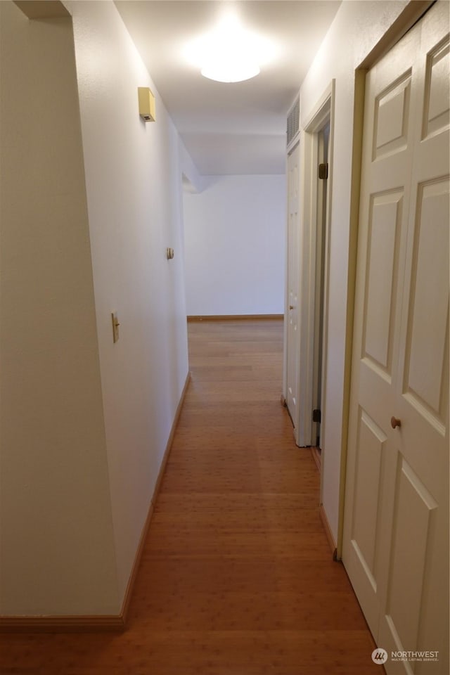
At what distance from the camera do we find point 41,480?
1.55m

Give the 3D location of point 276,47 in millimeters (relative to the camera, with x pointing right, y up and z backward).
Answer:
(254, 1424, -2076)

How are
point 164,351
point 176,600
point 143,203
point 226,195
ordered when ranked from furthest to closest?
point 226,195 > point 164,351 > point 143,203 > point 176,600

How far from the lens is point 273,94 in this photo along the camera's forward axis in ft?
9.07

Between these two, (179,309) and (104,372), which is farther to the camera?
(179,309)

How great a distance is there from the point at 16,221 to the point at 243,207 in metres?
6.15

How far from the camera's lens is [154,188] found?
2621 mm

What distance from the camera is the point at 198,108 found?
10.1 ft

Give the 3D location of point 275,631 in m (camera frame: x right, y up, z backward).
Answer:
(0.20, -1.15, -1.65)

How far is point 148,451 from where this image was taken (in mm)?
2309

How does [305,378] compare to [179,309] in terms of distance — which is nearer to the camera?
[305,378]

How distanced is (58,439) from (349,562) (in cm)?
135

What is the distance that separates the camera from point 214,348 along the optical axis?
5.77 meters

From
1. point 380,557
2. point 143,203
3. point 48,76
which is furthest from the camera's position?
point 143,203

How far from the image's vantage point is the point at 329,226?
6.63 ft

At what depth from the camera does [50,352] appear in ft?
4.73

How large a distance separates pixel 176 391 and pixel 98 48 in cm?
257

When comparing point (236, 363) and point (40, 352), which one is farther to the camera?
point (236, 363)

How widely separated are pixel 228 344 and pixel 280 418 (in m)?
2.43

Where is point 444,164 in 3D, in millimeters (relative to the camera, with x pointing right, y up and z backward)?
(530, 416, -1020)

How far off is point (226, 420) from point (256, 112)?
2426 millimetres

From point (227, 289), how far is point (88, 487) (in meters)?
6.08

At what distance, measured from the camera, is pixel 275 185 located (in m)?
7.05
